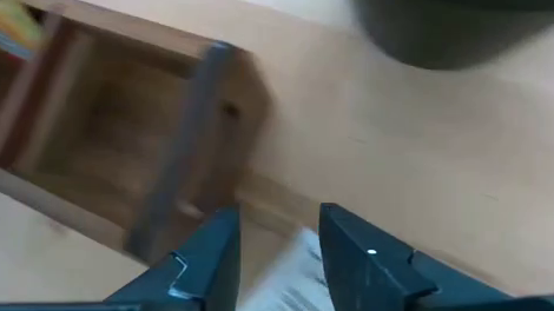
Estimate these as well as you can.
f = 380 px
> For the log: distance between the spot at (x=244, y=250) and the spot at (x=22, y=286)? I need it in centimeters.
11.1 cm
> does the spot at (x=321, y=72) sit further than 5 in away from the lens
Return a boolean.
True
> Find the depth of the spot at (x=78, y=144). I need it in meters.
About 0.176 m.
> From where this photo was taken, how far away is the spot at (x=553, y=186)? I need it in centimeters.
Somewhere near 14.9 cm.
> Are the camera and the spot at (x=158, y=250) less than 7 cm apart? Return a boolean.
False
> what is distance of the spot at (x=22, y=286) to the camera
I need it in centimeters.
17.5 cm from the camera.
